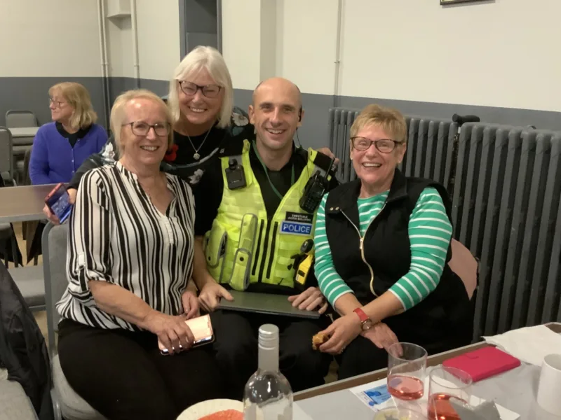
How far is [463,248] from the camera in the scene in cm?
191

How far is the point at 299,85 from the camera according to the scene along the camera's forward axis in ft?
13.0

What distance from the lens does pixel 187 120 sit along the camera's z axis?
2.16 metres

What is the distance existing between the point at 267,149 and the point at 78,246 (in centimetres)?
75

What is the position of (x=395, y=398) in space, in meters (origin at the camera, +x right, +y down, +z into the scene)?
(0.23, 0.37, 1.03)

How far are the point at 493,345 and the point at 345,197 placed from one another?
2.21 feet

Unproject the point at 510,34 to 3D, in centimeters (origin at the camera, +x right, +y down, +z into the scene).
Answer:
(106, -81, 244)

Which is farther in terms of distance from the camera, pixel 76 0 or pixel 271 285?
pixel 76 0

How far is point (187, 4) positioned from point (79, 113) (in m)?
2.48

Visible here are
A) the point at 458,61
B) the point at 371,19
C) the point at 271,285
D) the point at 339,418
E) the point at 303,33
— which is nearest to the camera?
the point at 339,418

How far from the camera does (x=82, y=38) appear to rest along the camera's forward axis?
7.45 m

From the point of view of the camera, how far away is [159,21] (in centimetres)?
605

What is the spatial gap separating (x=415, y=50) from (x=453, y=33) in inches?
10.3

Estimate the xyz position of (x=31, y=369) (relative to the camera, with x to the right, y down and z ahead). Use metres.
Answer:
(-0.76, 0.49, 1.55)

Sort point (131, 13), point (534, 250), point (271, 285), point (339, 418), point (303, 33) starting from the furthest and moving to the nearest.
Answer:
point (131, 13) → point (303, 33) → point (534, 250) → point (271, 285) → point (339, 418)

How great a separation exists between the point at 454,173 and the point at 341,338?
1.38m

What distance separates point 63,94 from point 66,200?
178 centimetres

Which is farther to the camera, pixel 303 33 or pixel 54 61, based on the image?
pixel 54 61

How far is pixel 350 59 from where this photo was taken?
3.44 m

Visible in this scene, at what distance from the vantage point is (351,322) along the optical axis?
1.58 m

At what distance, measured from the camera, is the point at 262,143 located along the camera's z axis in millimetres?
1925

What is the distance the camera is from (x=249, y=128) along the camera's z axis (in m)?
2.05

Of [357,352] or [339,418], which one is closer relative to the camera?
[339,418]
